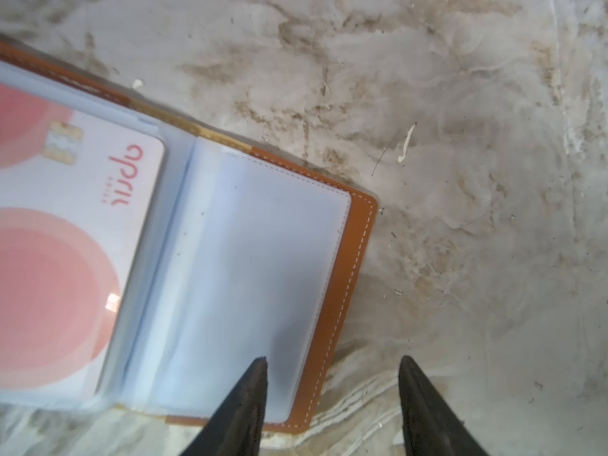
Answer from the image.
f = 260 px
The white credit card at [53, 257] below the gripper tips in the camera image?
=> No.
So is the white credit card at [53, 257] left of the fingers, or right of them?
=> Left.
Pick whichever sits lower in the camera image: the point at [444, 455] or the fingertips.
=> The point at [444, 455].
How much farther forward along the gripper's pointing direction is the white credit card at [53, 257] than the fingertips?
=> 0.6 centimetres.
